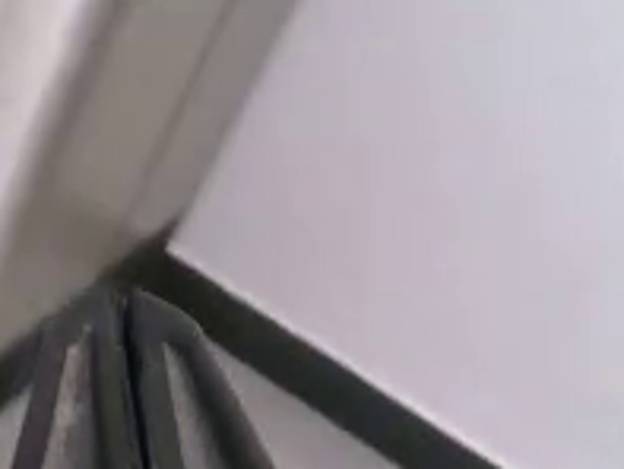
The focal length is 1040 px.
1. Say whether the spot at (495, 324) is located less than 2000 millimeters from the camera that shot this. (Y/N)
Y
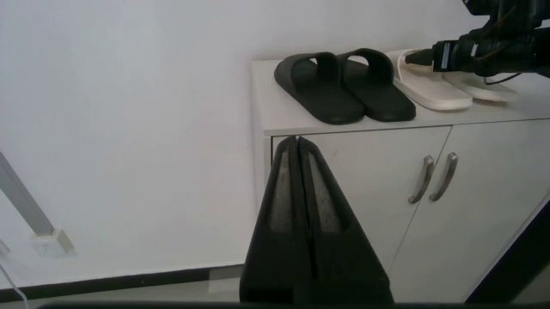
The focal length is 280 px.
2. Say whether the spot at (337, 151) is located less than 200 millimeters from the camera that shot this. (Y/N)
N
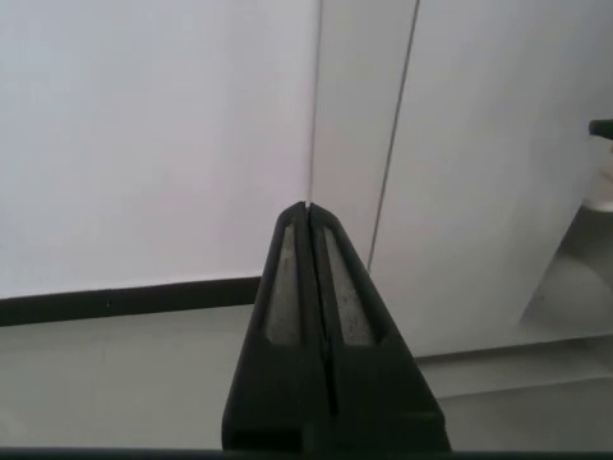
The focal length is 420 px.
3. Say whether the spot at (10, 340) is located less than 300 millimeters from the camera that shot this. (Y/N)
N
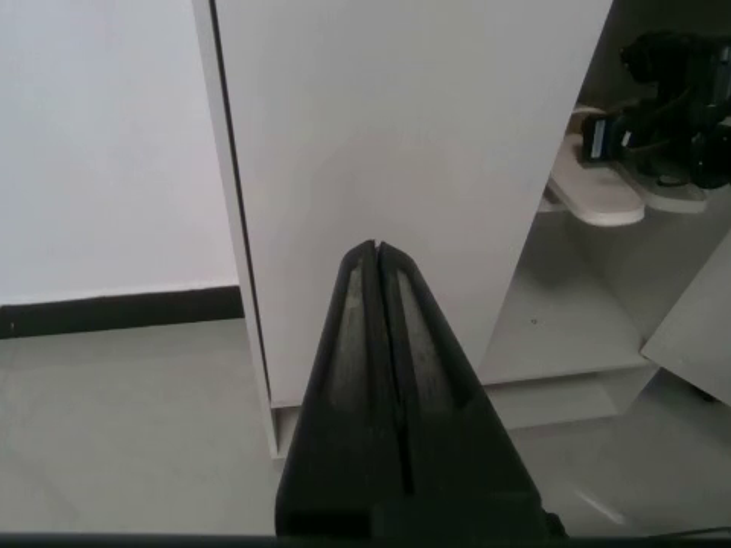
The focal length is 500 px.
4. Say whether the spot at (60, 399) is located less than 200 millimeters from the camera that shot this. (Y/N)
N
